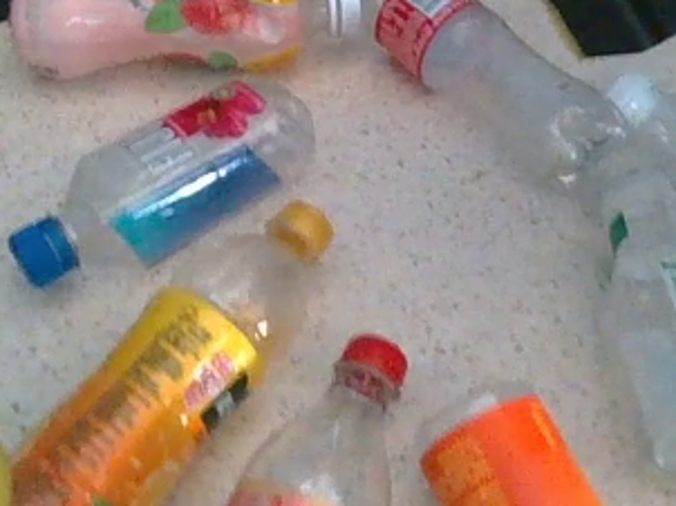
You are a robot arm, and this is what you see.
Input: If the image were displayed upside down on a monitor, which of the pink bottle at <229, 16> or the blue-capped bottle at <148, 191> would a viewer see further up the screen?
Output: The blue-capped bottle.
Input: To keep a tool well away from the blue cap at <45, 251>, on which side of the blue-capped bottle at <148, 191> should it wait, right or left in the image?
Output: Right.
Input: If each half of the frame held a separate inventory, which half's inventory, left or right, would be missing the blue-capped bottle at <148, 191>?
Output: Right.
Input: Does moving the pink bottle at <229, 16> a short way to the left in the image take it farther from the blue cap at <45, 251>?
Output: No.
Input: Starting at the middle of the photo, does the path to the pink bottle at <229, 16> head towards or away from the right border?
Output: Away from.
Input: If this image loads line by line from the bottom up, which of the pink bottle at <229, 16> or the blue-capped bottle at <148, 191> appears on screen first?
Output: The blue-capped bottle.
